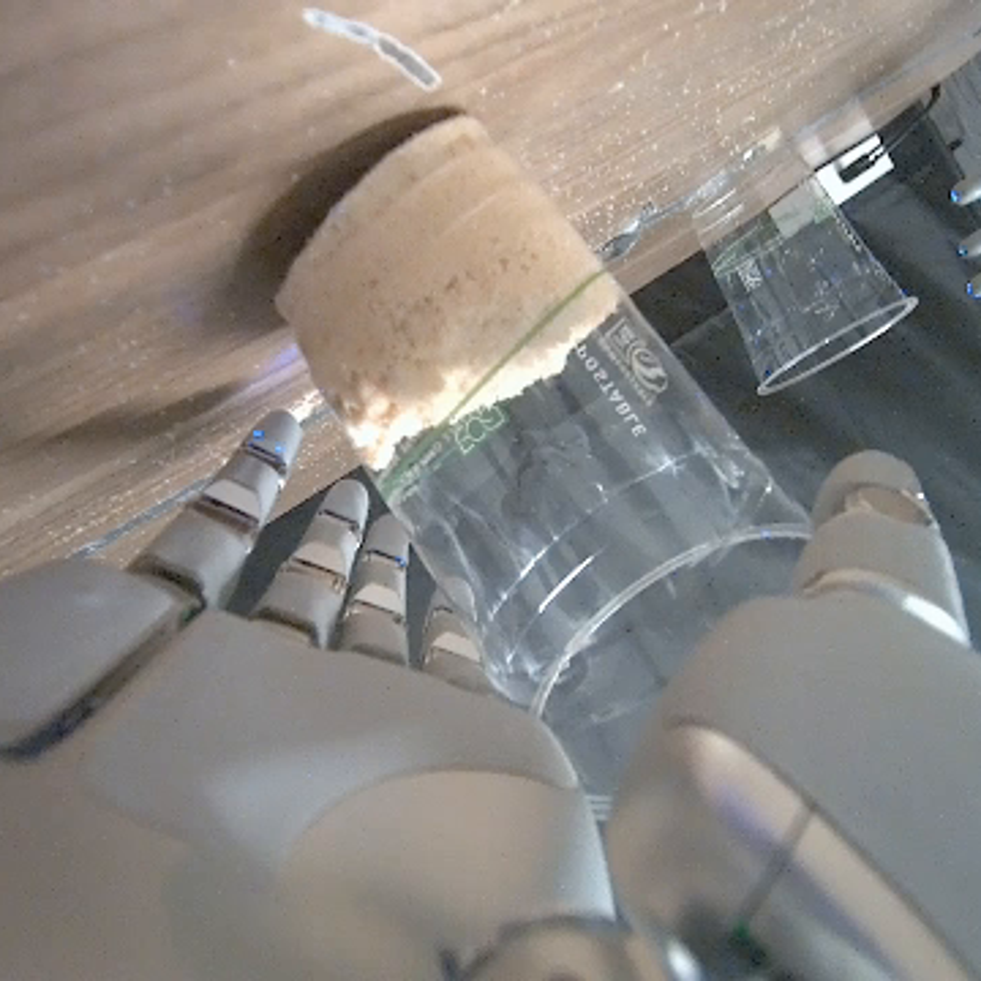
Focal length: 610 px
In the real world, the longest dimension of the cup near x=816, y=298 is about 5 inches.
